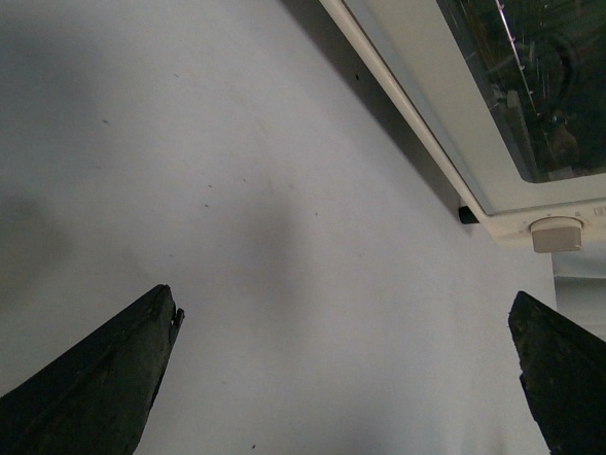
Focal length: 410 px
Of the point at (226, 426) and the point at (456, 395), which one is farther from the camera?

point at (456, 395)

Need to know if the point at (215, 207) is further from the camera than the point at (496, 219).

No.

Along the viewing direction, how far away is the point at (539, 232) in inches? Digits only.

12.8

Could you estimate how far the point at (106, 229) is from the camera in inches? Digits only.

4.5

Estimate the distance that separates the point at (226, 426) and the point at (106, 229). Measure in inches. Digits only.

3.0

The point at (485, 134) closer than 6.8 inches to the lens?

No.

